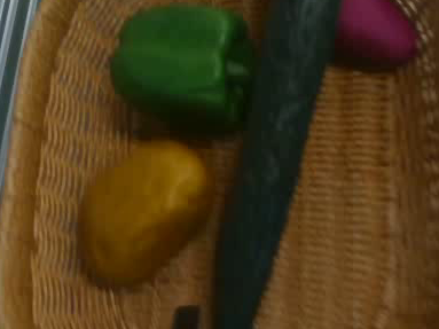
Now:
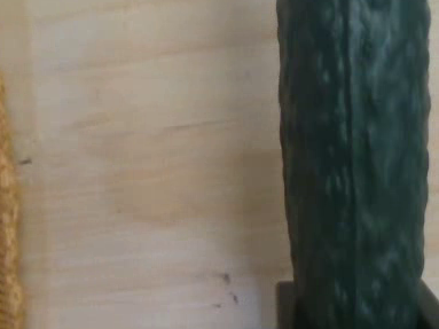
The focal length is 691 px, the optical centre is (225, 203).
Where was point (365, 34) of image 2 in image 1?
out of view
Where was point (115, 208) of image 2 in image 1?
out of view
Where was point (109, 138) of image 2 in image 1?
out of view
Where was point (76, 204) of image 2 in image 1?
out of view
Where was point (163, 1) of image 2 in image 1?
out of view
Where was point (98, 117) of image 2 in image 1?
out of view
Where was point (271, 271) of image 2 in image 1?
out of view
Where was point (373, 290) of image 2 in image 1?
out of view
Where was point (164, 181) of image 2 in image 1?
out of view
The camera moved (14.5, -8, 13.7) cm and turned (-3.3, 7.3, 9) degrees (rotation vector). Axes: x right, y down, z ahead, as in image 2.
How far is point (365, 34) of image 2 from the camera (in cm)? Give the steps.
Match in image 1: out of view, so can't triangulate
Depth by eye ≈ 13.8 cm
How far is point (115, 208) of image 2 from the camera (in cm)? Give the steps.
Match in image 1: out of view, so can't triangulate
Depth by eye ≈ 27.6 cm
